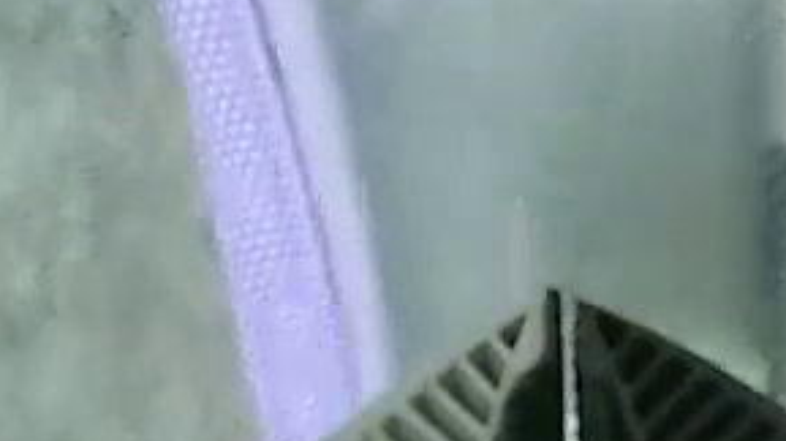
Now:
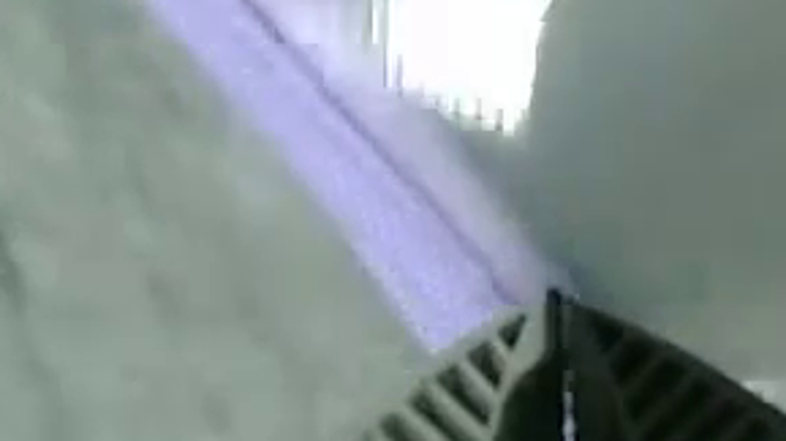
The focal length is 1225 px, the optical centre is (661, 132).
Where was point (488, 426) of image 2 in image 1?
on the gripper
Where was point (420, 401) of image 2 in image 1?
on the gripper
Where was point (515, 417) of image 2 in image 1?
on the gripper
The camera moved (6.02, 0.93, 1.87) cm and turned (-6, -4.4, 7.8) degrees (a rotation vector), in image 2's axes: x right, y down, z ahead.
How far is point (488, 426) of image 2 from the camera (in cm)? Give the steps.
Same point in image 1: it moves with the camera, so can't triangulate
Depth: about 10.8 cm
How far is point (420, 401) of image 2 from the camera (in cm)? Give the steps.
Same point in image 1: it moves with the camera, so can't triangulate
Depth: about 11.0 cm
